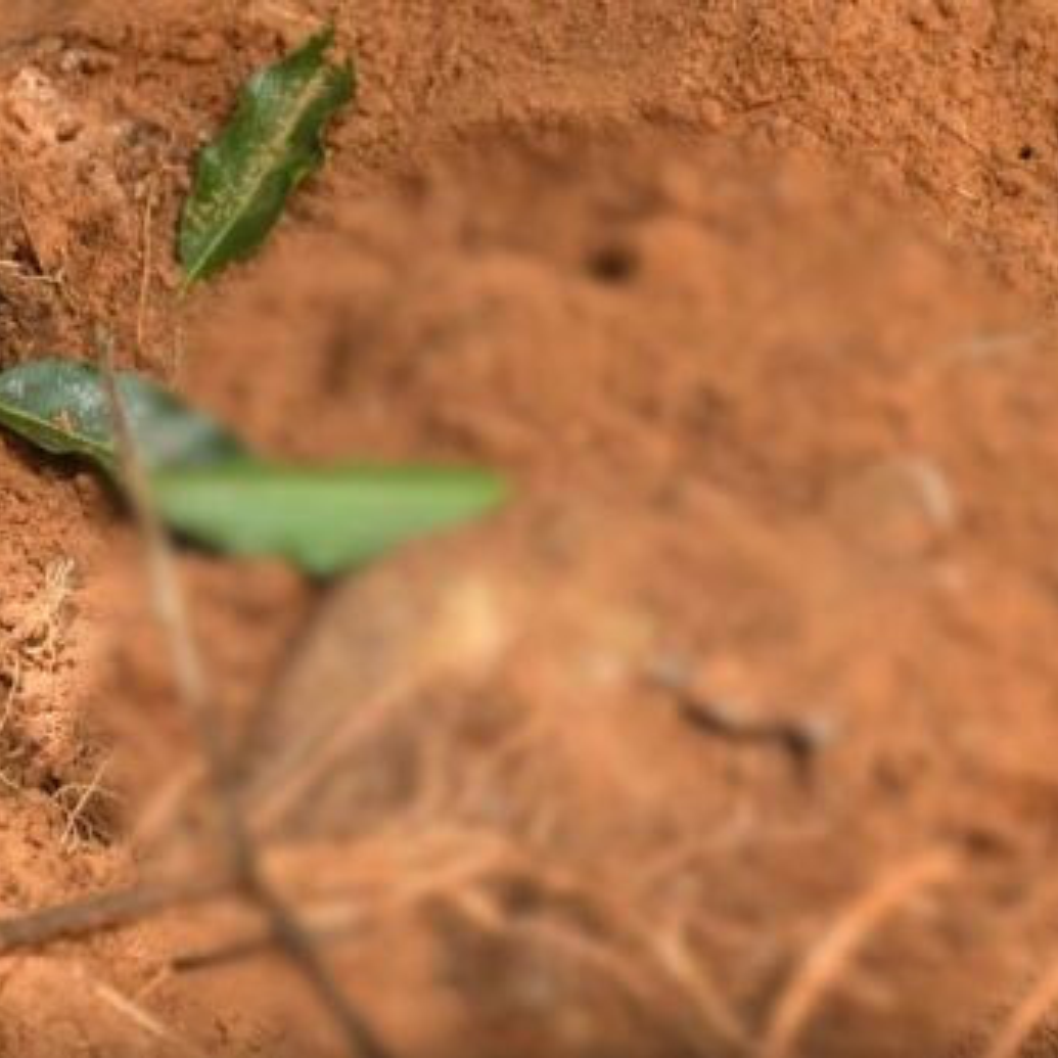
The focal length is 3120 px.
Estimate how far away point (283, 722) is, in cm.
40.5
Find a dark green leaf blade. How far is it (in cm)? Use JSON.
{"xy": [320, 510], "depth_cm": 40.2}
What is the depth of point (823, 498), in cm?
40.6
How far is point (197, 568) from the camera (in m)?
0.411
